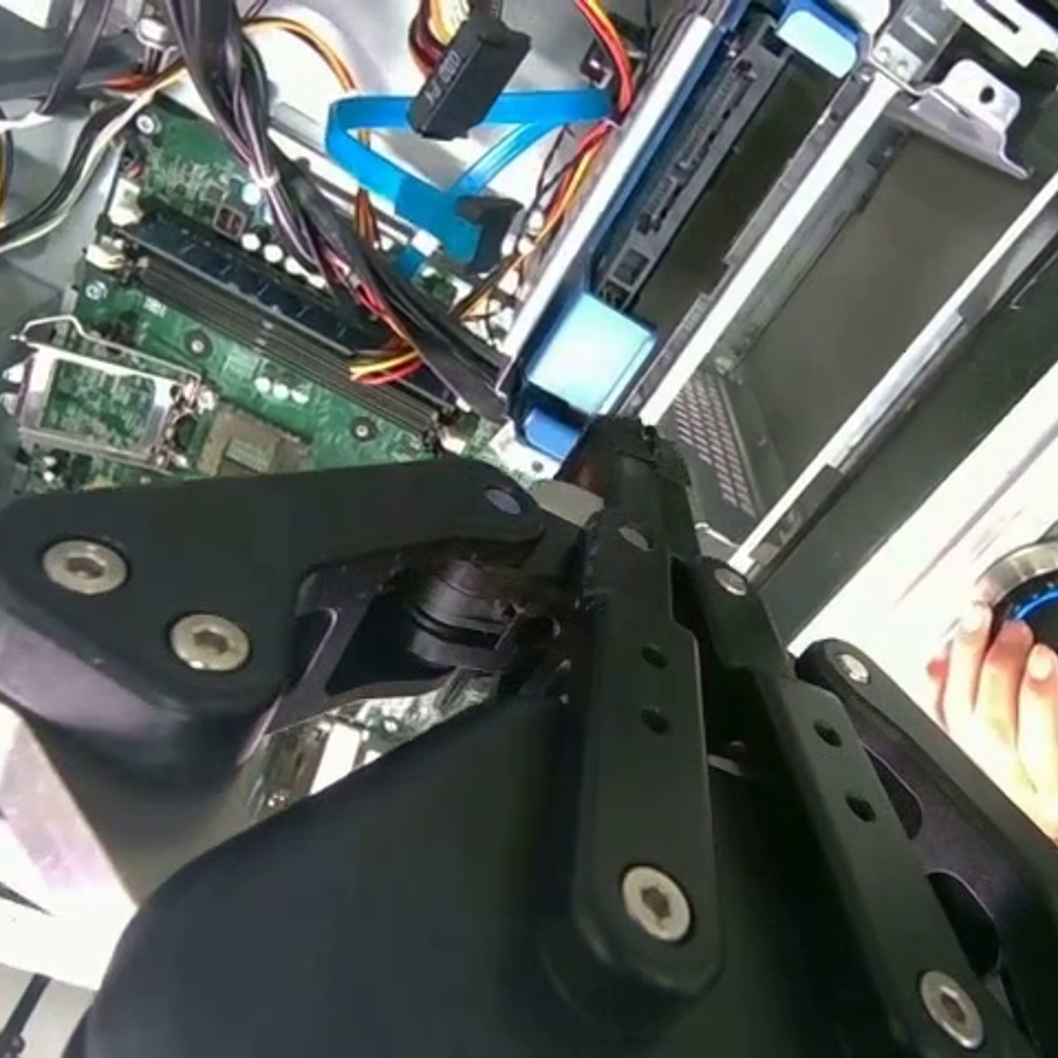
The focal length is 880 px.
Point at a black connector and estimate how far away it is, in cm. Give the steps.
Position in the image: (486, 54)
Opposite edges: (440, 62), (495, 99)
Size in pixels = √((495 - 440)² + (99 - 62)²) = 66 px
True size ≈ 1.3 cm
Depth = focal length · true size / size in pixels = 880 · 1.3 / 66 = 17.3 cm
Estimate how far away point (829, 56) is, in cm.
17.2
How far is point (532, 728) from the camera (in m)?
0.084
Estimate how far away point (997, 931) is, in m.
0.093
